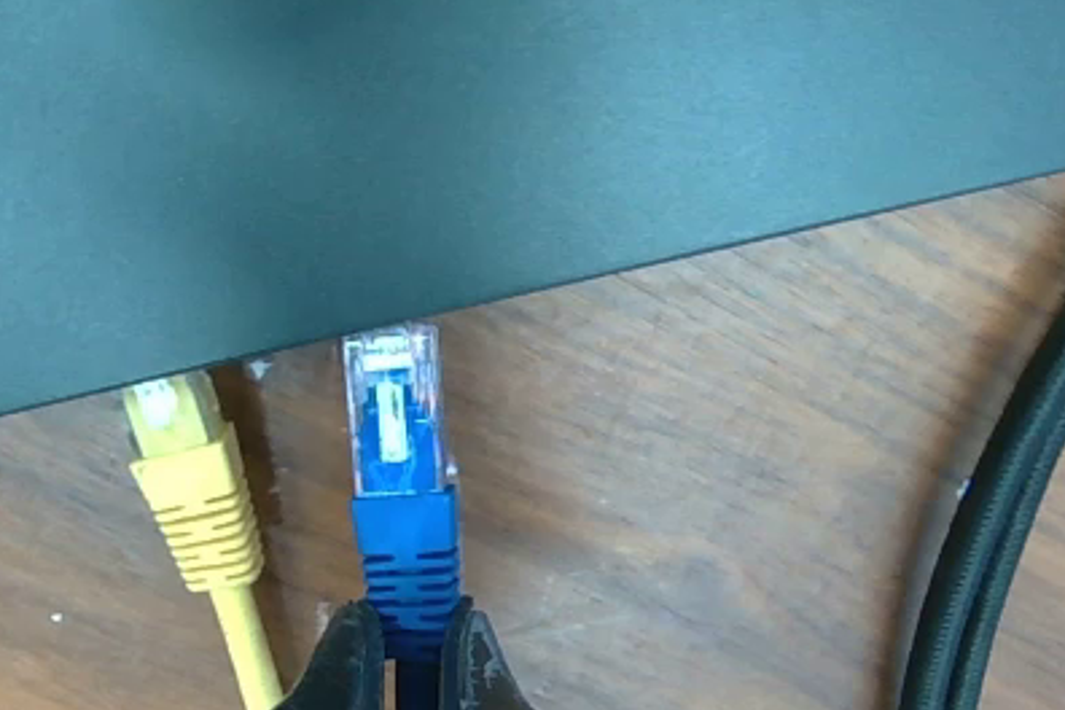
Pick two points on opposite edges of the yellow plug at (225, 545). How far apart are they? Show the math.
Actual span ≈ 1.2 cm
Opposite edges: (176, 558), (260, 537)
Span in pixels = √((260 − 176)² + (558 − 537)²) = 87 px
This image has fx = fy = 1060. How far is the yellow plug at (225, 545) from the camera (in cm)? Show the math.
Distance = focal length × actual span ÷ span in pixels = 1060 × 1.2 ÷ 87 = 14.6 cm
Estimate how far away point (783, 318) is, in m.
0.153
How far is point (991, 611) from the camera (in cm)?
16.1
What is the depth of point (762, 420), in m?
0.159
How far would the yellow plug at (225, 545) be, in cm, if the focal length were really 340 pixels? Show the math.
Distance = focal length × actual span ÷ span in pixels = 340 × 1.2 ÷ 87 = 4.7 cm
